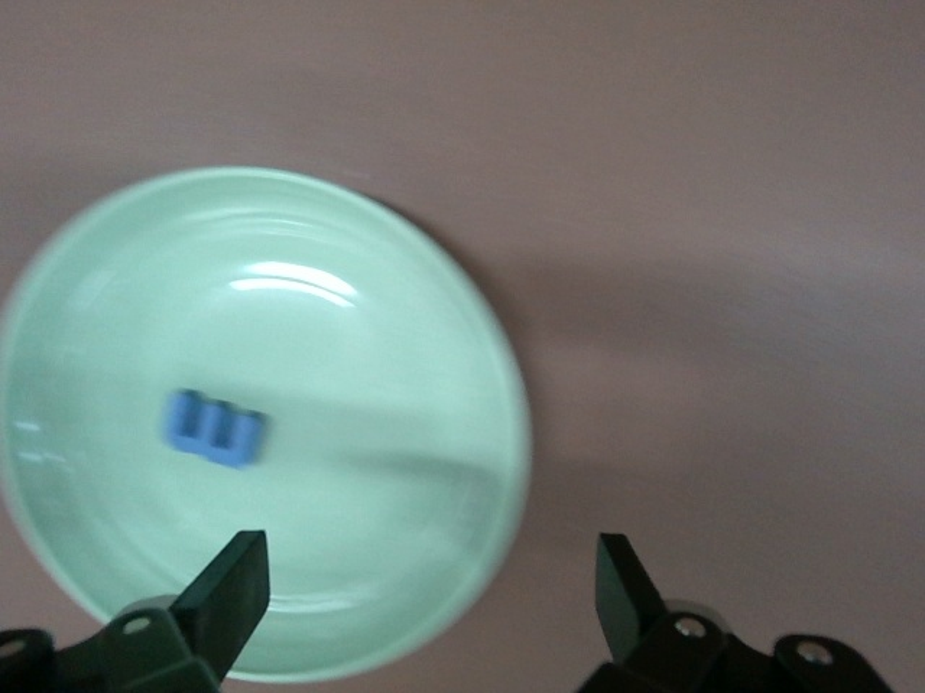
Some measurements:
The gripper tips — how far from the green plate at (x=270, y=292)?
Distance is 12.0 cm.

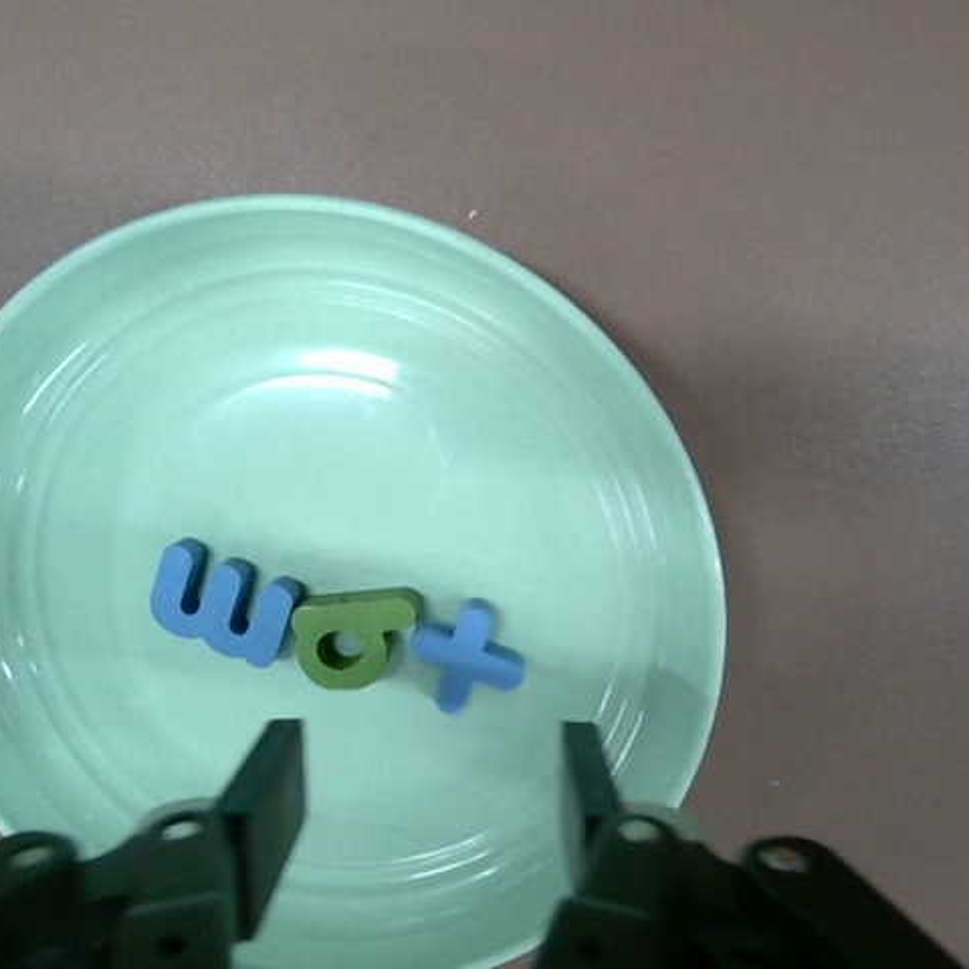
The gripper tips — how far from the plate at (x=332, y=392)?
Distance is 9.6 cm.

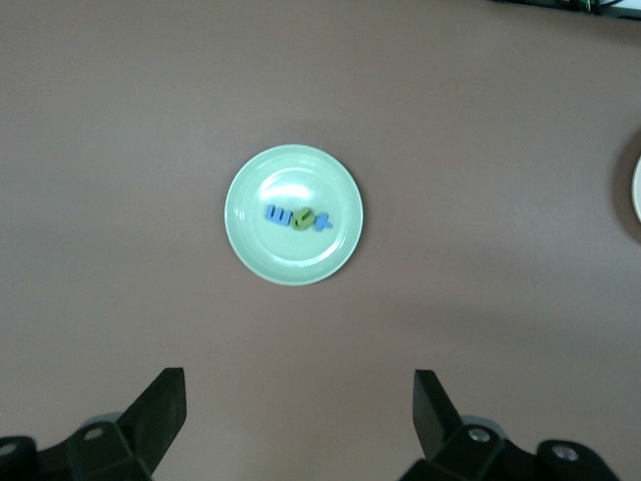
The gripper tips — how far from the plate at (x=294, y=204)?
Distance is 42.9 cm.

